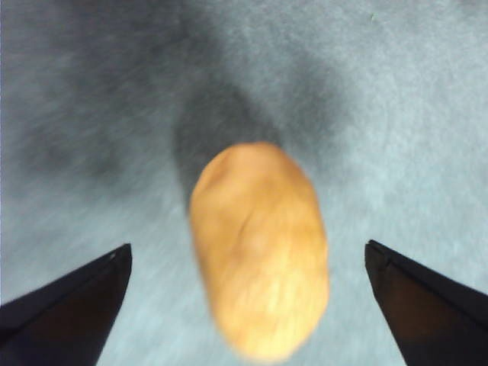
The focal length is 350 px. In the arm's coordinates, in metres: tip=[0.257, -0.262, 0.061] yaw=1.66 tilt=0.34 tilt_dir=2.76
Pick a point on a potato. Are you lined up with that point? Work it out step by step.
Potato: at (259, 229)
Going straight down, the gripper lands at: (249, 253)
Offset right in the picture ~ 0.004 m
Offset up in the picture ~ 0.011 m
Picture right, in the arm's axes = (cos(yaw), sin(yaw)) = (cos(1.66), sin(1.66)) = (-0.089, 0.996)
Picture up, in the arm's axes = (-sin(yaw), cos(yaw)) = (-0.996, -0.089)
Move = offset right * picture right + offset up * picture up = 0.004 * (-0.089, 0.996) + 0.011 * (-0.996, -0.089) = (-0.011, 0.003) m
Goal = tip + move = (0.257, -0.262) + (-0.011, 0.003) = (0.246, -0.259) m
Length of the move = sqrt((-0.011)**2 + 0.003**2) = 0.011 m
Lined up (within 0.02 m)? 0.011 < 0.02, so yes
